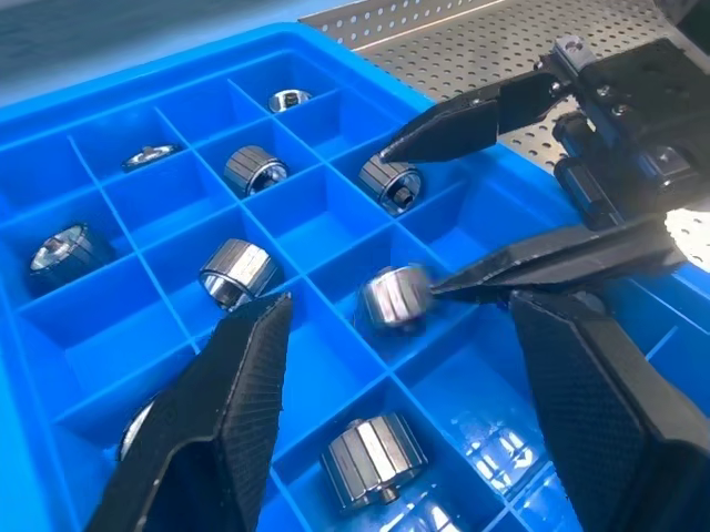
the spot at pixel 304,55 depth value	0.285 m
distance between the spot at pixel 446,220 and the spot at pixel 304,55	0.150 m
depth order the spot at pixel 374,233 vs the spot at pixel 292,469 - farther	the spot at pixel 374,233
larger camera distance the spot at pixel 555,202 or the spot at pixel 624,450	the spot at pixel 555,202
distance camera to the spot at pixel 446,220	0.231 m
